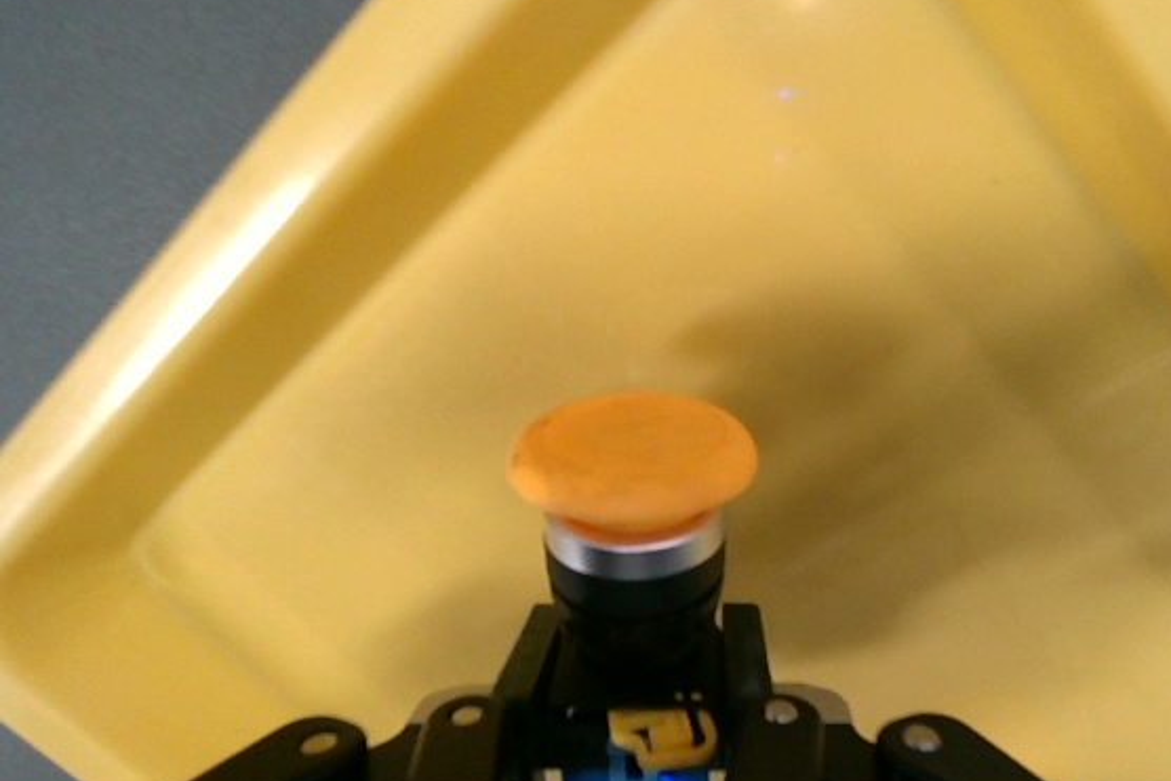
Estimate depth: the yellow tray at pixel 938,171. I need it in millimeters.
140 mm

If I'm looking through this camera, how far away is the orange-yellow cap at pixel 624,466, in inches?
4.8 in

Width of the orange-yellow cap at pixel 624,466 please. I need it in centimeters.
3.7 cm

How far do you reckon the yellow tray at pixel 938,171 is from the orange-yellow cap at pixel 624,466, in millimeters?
74 mm

